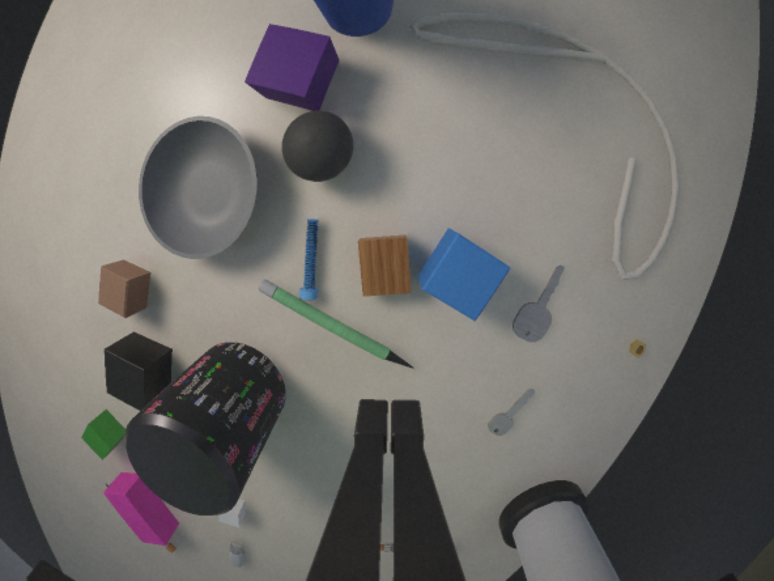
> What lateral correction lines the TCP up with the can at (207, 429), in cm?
Estimate: 9.2cm to the left.
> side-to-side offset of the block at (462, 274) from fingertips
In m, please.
About 0.040m to the right, I think.
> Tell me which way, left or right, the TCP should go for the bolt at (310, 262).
That's left.
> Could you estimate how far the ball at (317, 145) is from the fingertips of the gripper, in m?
My estimate: 0.141m.
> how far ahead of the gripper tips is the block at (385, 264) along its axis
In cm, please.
Looks like 12.6cm.
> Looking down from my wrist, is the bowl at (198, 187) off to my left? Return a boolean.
True
